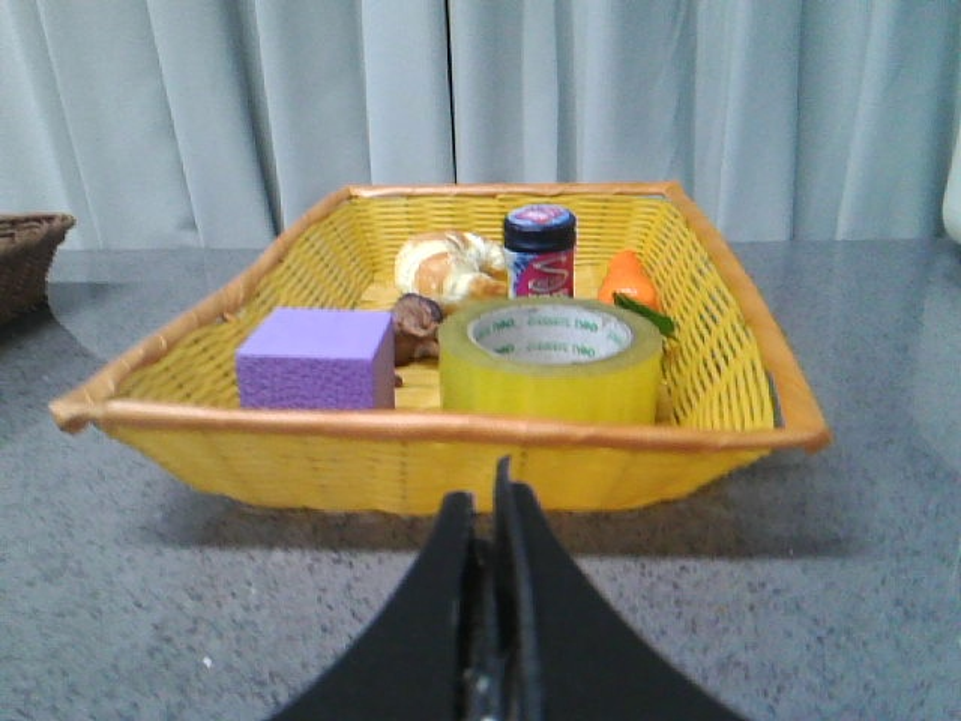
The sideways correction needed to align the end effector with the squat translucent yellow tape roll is 2.8 cm right.
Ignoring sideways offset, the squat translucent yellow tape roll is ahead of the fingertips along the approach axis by 28.7 cm.
